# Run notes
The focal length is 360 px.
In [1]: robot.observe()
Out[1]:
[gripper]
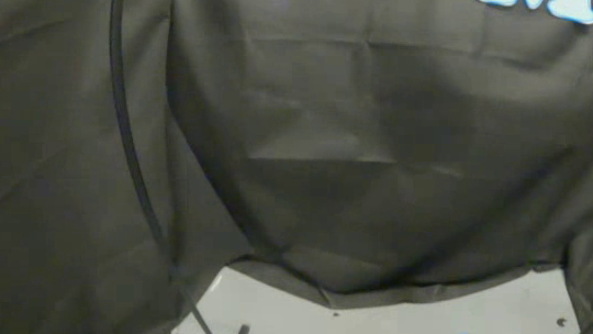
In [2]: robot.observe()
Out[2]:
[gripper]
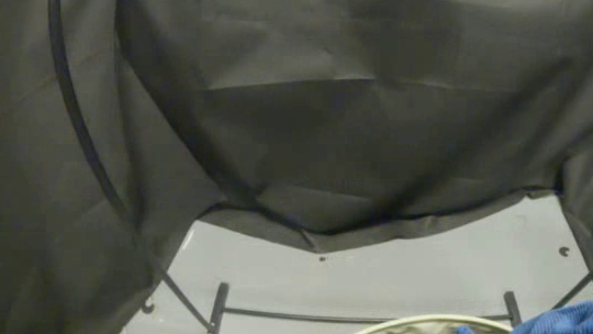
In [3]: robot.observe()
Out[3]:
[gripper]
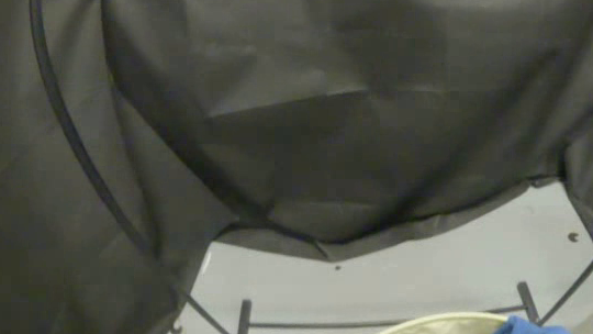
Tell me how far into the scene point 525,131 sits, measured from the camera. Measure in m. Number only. 0.916
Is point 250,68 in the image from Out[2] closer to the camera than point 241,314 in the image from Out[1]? yes
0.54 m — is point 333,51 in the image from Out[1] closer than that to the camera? no
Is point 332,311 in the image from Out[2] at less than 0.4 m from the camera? no
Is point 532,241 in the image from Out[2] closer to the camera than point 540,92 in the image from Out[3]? no
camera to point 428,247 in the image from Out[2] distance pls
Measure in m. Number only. 1.083
